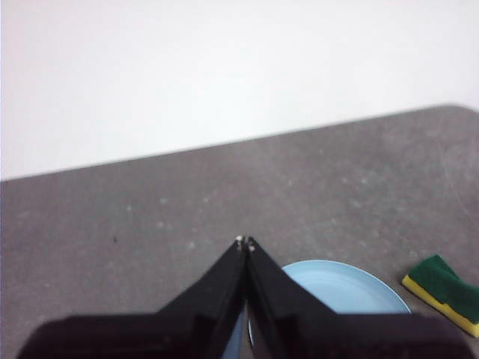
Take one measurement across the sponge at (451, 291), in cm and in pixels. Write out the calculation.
True size ≈ 5.0 cm
Edge pixels: (438, 310), (461, 279)
Size in pixels = √((461 − 438)² + (310 − 279)²) = 39 px
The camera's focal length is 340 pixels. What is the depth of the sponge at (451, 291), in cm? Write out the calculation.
Distance from the camera = focal length × true size / size in pixels = 340 × 5.0 / 39 = 43.6 cm
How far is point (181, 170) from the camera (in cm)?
75.6
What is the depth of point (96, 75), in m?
0.690
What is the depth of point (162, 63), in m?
0.720
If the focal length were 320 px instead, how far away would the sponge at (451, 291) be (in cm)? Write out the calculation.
Distance from the camera = focal length × true size / size in pixels = 320 × 5.0 / 39 = 41.0 cm
